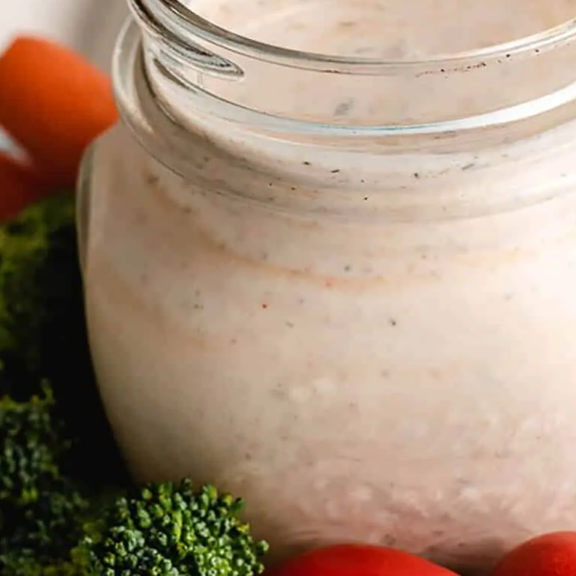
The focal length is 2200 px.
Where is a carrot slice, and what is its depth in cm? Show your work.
Position in the image: (47, 103)
Edges: (5, 50), (83, 152)
Apparent span = √((83 − 5)² + (152 − 50)²) = 128 px
Actual span ≈ 2.1 cm
Distance = focal length × actual span / apparent span = 2200 × 2.1 / 128 = 36.1 cm
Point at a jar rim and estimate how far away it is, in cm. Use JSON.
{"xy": [391, 65], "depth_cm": 26.3}
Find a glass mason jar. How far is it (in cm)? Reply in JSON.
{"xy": [416, 222], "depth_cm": 27.2}
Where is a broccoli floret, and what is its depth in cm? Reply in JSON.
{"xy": [10, 464], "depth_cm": 30.4}
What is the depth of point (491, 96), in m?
0.282
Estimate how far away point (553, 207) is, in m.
0.277
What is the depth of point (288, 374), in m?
0.278
